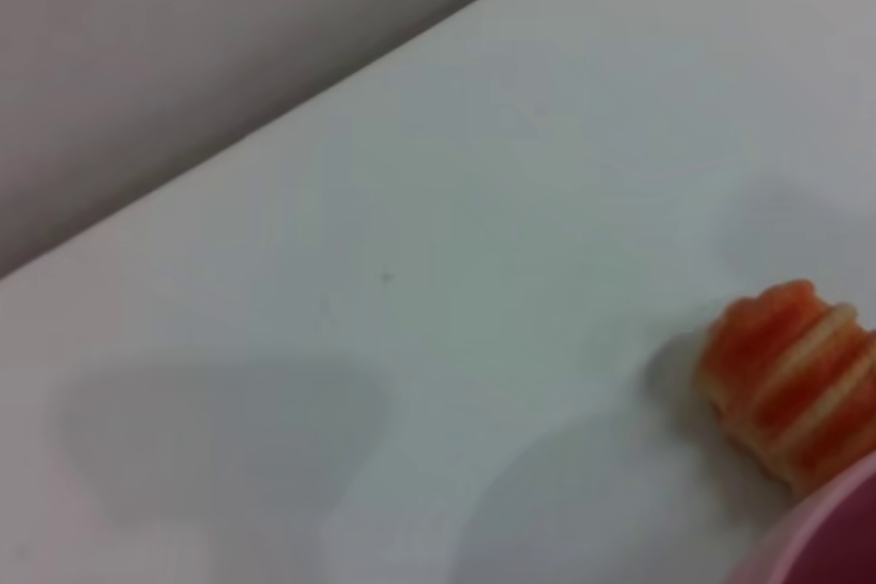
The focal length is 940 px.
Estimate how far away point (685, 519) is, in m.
0.306
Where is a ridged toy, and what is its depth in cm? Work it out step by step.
Position in the image: (816, 387)
Endpoints: (750, 452), (867, 329)
Span in pixels = sqrt((867 - 750)^2 + (452 - 329)^2) = 170 px
Physical span: about 5.4 cm
Distance = focal length * physical span / span in pixels = 940 * 5.4 / 170 = 29.9 cm
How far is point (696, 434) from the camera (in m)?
0.321
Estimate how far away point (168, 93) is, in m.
0.360
